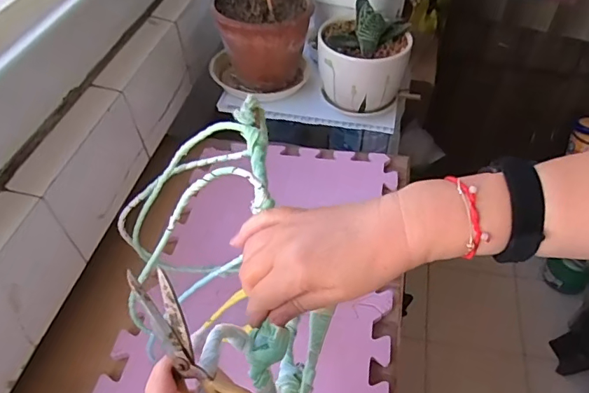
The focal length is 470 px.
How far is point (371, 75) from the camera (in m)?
0.705
